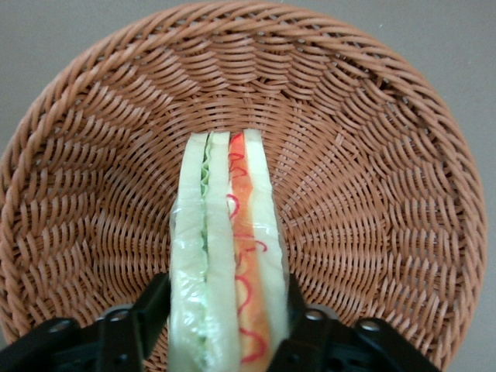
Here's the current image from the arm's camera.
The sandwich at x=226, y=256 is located 3.4 cm from the end effector's fingertips.
